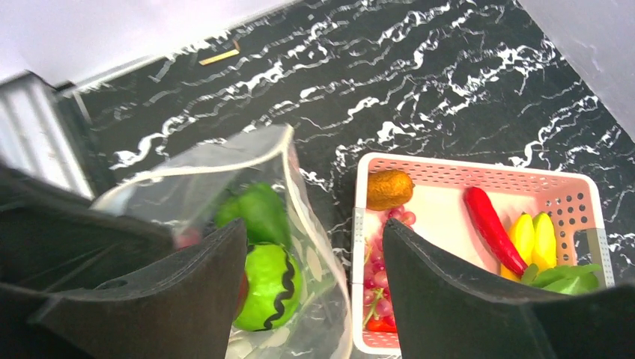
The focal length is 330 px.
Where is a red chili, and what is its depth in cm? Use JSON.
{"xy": [484, 216], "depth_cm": 41.4}
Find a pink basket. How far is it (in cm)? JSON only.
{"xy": [532, 191], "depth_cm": 44.4}
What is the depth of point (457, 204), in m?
0.45
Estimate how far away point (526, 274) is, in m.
0.37
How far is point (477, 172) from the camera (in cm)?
39.0
